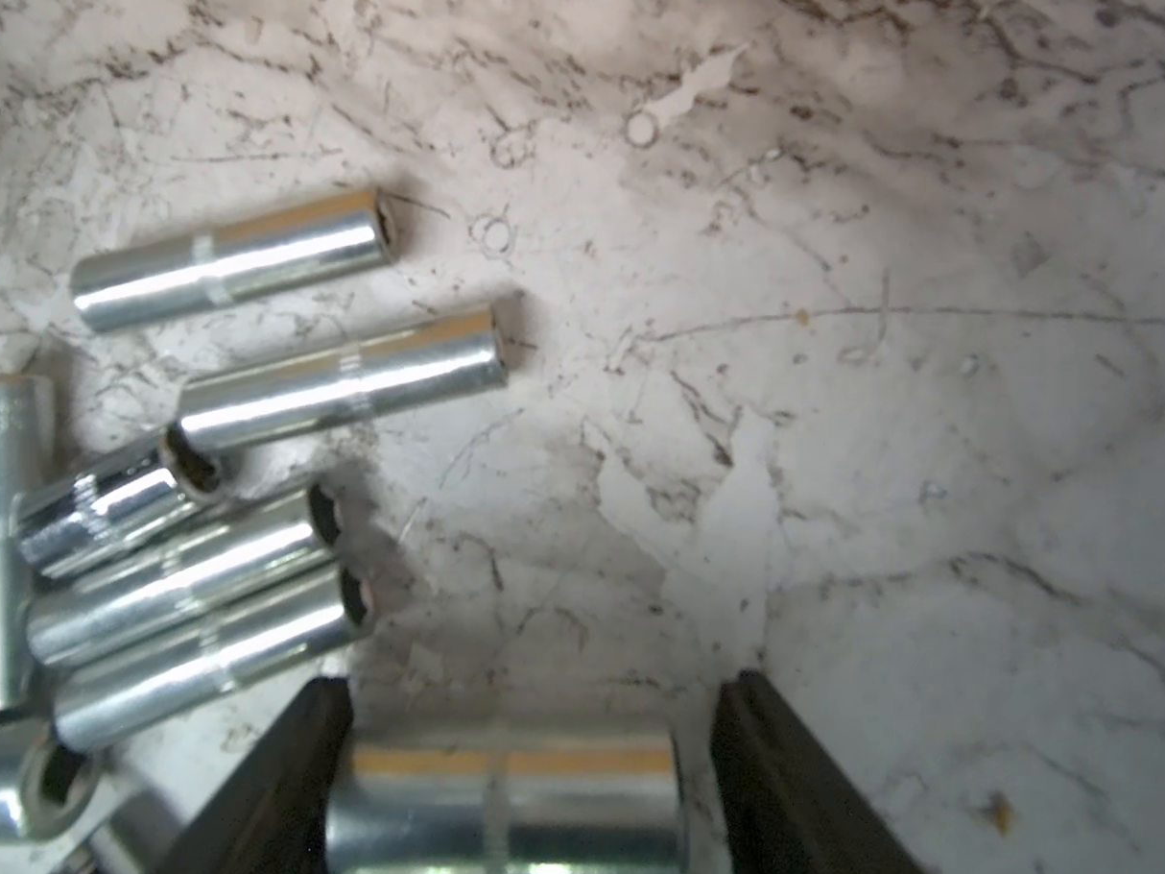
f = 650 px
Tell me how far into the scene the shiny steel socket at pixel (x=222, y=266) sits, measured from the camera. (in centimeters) 9.9 cm
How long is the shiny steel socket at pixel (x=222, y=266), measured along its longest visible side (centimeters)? 5.2 cm
